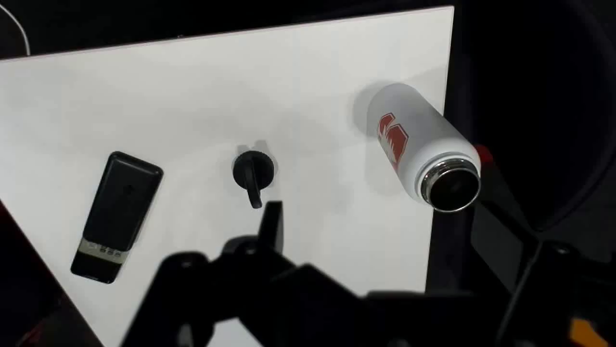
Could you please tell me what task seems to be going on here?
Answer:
A gripper seems to be getting ready to handle the items on the white surface.
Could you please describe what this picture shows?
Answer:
A white board or tabletop seen from above holds a white bottle with a red logo, a small round black item with a protruding piece, and a long black object with a grey band, with dark gripper parts at the bottom edge.
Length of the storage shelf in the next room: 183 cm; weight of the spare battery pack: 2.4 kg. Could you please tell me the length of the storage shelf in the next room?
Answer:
The storage shelf in the next room is 183 cm long.
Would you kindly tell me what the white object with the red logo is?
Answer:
A white bottle
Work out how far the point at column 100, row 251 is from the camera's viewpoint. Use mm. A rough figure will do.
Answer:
677 mm.
